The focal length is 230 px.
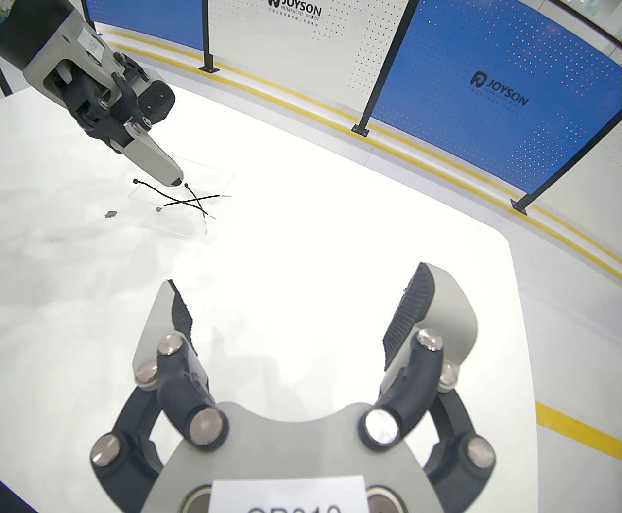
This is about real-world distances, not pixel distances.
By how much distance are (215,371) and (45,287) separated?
0.183 metres

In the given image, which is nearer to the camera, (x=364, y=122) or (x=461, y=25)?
(x=461, y=25)

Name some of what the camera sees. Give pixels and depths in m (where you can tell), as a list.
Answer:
- zip ties (196, 198)
- plate (216, 181): 0.353 m

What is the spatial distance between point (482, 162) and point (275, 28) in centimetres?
167.1

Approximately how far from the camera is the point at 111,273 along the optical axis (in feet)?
0.789

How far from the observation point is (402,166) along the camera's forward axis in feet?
5.695

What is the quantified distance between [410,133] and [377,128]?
0.240 m

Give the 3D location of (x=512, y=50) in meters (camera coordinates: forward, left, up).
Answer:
(1.189, -1.145, 1.113)

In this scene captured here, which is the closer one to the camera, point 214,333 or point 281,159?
point 214,333

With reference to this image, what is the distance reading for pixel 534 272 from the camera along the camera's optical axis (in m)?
1.478

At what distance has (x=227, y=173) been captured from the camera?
0.370 meters

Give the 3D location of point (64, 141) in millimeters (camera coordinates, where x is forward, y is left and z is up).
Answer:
(333, 356, 164)

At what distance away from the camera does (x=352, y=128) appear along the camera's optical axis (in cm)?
170.7

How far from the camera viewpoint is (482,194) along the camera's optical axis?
1746 mm

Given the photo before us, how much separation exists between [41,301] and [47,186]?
0.167 metres

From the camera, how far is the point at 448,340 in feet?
0.261

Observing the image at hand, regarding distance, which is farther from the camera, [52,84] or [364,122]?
[364,122]

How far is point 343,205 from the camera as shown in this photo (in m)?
0.385
